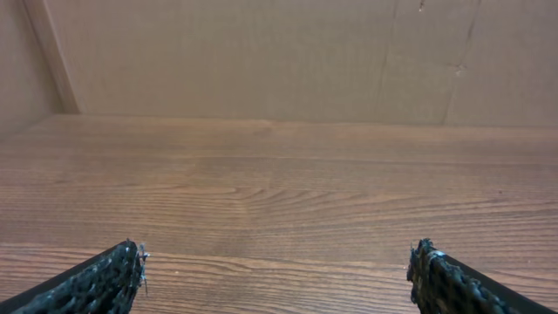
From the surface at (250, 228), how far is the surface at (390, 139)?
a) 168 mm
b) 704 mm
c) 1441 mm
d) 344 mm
d
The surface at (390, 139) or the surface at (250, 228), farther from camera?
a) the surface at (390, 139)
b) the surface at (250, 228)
a
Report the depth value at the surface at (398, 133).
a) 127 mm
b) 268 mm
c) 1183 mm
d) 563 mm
d
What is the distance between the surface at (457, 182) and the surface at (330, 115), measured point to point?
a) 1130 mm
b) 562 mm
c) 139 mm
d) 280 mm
d
